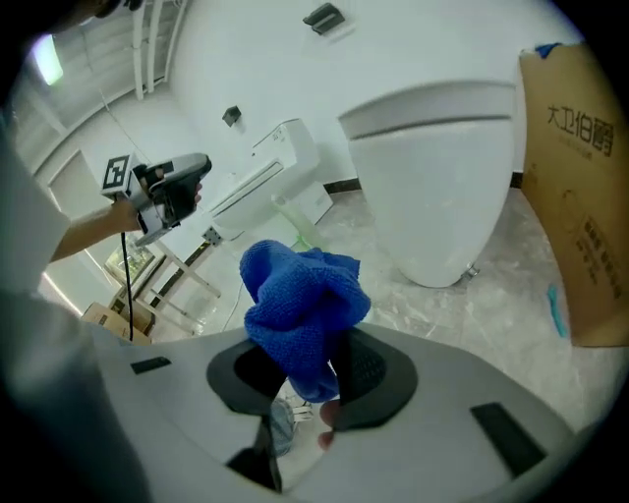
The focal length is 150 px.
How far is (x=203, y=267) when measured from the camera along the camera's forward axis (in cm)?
140.5

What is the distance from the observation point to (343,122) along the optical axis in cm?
19.6

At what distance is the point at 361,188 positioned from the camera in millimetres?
1019

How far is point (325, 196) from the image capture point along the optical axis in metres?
1.02

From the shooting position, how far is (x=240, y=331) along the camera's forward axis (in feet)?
0.25

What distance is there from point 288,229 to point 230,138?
1409mm

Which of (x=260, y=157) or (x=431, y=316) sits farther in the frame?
(x=260, y=157)

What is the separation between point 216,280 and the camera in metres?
1.04

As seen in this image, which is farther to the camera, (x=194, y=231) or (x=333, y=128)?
(x=194, y=231)

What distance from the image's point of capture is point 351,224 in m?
0.79

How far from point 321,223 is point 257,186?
0.46m

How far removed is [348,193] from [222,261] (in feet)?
4.11

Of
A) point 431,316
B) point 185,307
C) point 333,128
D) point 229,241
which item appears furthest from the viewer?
point 229,241

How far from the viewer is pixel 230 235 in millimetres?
1516

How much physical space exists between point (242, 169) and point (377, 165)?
1.92 metres

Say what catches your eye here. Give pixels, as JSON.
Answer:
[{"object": "blue cloth", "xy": [300, 305]}]

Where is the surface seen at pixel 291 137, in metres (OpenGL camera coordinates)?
(-0.130, 0.612, -0.681)

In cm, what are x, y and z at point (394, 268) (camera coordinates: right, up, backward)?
(28.5, -6.7, -49.5)
